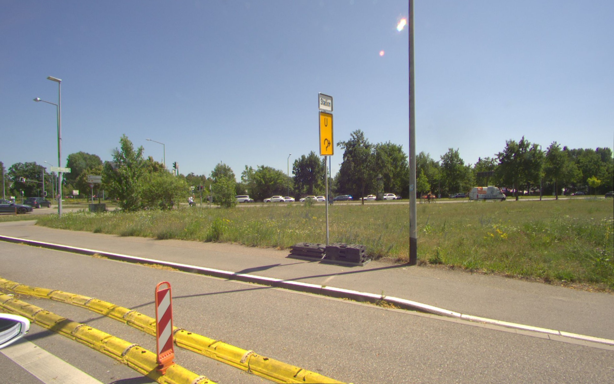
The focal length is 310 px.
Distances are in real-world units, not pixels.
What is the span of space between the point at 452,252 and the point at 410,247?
3.32ft

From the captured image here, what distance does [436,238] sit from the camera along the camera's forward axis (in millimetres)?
9589

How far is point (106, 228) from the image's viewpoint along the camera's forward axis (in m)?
12.9

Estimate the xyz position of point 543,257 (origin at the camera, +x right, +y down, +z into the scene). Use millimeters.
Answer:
(4874, 1182, 6487)

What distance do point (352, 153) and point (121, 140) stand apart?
3009cm

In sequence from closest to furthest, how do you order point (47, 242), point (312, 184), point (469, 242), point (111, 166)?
point (469, 242) → point (47, 242) → point (111, 166) → point (312, 184)

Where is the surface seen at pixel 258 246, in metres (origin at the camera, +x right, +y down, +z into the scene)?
(-1.35, 1.31, 8.75)

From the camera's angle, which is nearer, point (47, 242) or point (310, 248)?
point (310, 248)

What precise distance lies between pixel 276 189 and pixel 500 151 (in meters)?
46.0

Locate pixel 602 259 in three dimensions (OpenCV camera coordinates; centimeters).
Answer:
(585, 118, 623)

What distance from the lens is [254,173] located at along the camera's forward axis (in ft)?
231

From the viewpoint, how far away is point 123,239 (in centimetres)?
1079

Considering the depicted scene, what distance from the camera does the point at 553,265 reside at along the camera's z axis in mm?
5555

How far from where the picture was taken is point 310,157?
68.8m

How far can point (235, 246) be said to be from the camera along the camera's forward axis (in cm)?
893

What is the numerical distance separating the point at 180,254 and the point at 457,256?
21.5 feet

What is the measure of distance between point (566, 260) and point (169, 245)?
987 centimetres

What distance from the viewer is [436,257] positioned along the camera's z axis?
6.90 metres

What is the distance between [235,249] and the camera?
8.49 m

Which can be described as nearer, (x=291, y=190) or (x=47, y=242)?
(x=47, y=242)

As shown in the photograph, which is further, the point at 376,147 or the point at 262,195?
the point at 262,195

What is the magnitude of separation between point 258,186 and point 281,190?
562cm

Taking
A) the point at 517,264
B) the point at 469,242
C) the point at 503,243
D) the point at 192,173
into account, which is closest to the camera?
the point at 517,264
